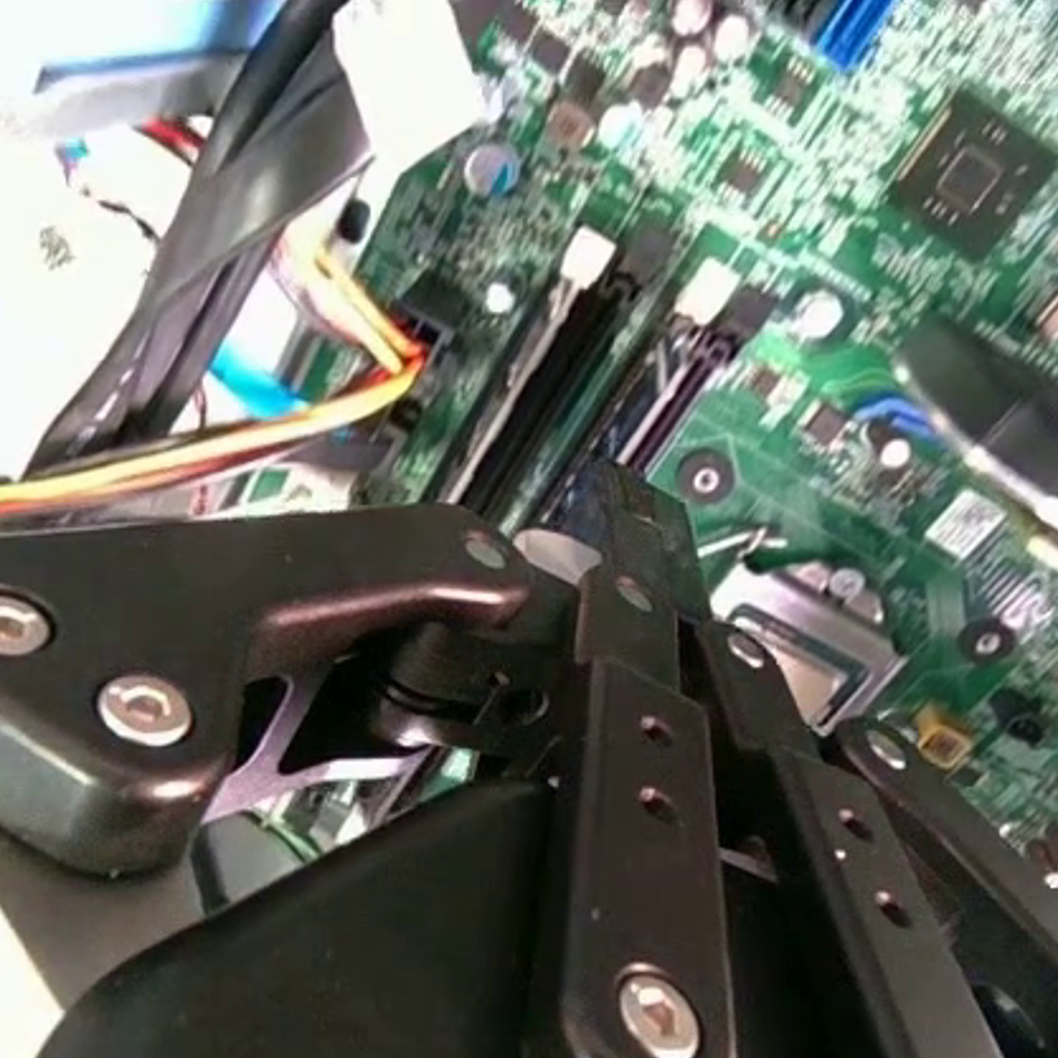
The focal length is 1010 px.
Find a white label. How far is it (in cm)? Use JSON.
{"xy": [973, 516], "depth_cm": 20.7}
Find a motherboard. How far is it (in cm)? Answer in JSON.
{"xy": [962, 293], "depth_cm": 18.4}
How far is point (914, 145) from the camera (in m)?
0.172
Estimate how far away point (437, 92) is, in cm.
10.6
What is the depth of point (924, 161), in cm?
17.3
